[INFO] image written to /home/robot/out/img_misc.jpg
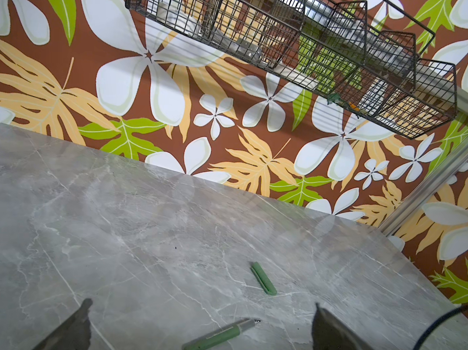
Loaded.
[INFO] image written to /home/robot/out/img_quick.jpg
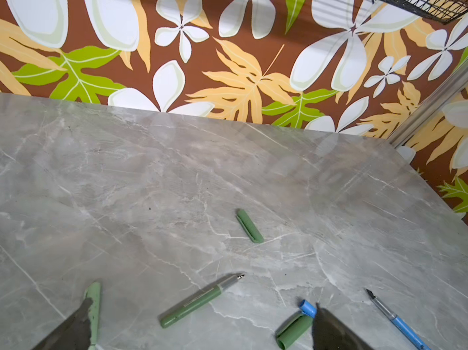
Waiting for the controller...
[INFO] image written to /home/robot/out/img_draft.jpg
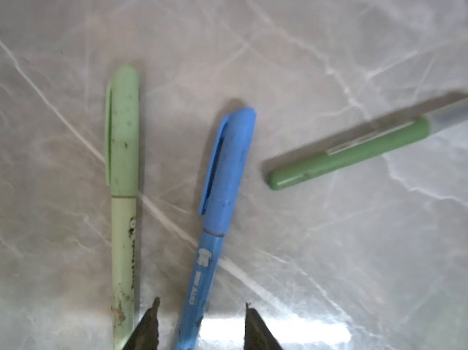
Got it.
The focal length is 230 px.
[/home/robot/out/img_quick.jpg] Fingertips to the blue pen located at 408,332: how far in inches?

About 15 in from the blue pen located at 408,332.

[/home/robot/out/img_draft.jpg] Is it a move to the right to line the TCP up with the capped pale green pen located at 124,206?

no

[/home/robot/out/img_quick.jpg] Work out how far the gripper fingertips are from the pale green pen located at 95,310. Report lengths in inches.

The gap is 8 in.

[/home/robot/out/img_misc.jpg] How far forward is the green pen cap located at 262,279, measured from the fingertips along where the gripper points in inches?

Approximately 9 in.

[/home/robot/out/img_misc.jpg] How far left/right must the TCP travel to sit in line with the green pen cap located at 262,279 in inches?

Estimate: 4 in right.

